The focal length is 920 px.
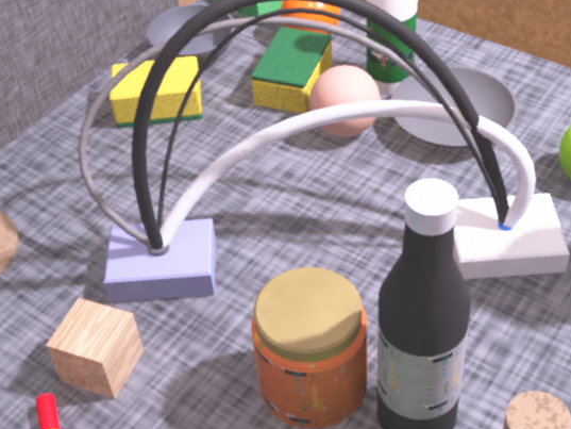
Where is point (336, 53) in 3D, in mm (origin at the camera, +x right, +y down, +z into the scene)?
(57, -178, 1023)

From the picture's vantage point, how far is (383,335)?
610mm

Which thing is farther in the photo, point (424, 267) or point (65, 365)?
point (65, 365)

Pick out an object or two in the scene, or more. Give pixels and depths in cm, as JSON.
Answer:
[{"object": "bottle", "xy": [422, 324], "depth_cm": 57.7}, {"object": "sponge", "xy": [165, 97], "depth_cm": 93.3}, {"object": "ball", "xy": [343, 92], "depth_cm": 87.4}, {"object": "jar", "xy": [311, 347], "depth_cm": 62.6}]

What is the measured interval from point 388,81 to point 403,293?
0.425 m

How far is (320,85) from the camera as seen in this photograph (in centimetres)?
88.7

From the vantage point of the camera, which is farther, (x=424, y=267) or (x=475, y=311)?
(x=475, y=311)

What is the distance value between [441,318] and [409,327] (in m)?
0.021

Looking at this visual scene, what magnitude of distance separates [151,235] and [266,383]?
17.4 cm

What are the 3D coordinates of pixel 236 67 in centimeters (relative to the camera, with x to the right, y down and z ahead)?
(-5.4, -16.1, 101.7)

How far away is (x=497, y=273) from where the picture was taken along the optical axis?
781mm

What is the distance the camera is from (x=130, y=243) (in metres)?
0.801

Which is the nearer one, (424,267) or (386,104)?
(424,267)

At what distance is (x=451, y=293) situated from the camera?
57.1cm

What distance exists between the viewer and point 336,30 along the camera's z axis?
0.761 m

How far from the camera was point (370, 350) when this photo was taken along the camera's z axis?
74.2 cm

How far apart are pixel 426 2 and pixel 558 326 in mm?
718

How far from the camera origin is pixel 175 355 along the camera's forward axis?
75.2cm
